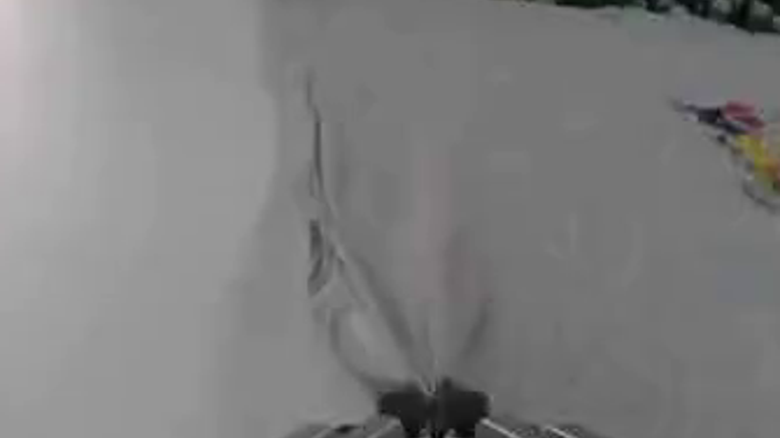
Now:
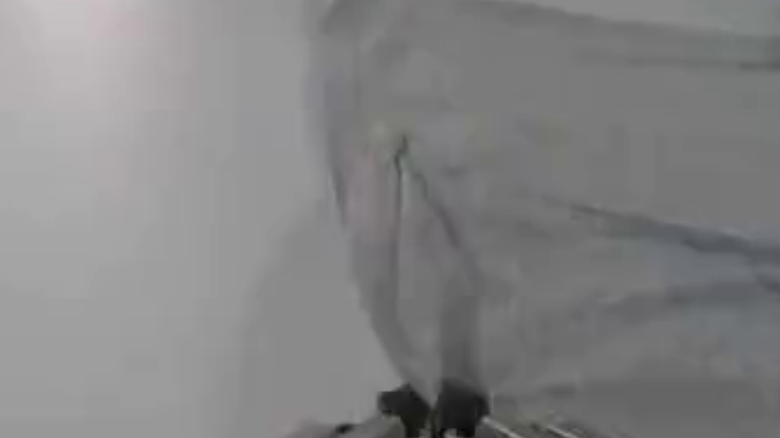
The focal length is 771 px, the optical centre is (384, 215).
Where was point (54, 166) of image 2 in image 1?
out of view
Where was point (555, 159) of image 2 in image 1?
[390, 271]
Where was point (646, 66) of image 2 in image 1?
[506, 152]
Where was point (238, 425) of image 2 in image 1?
out of view
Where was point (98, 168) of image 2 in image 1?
out of view
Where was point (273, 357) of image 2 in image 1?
out of view
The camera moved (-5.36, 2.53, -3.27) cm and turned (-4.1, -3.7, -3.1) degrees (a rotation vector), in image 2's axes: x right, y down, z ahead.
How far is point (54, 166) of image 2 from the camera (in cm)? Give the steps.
Match in image 1: out of view, so can't triangulate
Depth by eye ≈ 29.8 cm
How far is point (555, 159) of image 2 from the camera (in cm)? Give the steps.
Match in image 1: (390, 271)
Lens distortion: small
Without the rotation = (390, 271) rotated by (4.1, 3.7, 3.1) degrees = (438, 217)
Shift in x = 438 − 555 = -117 px
Pixels from centre = 438 − 384 = 54 px
Depth = (focal length × move right − pixels from centre × move ahead) / shift = (771 × (-5.36) − 54 × (-3.27)) / (-117) = (-4132.56 − (-176.58)) / (-117) = -3955.98 / (-117) = 33.8 cm
